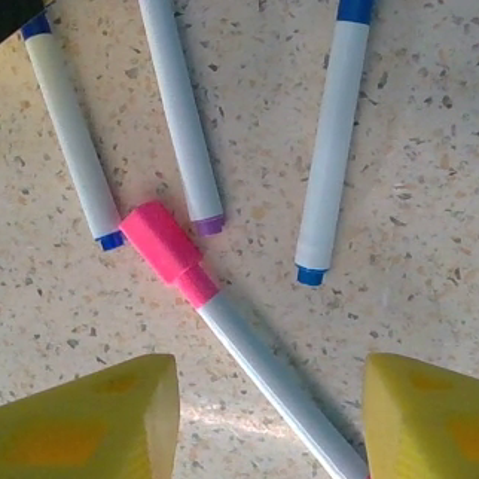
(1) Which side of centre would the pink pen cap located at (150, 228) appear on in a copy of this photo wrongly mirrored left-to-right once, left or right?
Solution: right
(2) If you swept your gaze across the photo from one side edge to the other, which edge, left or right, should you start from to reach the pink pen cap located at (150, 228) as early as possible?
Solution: left
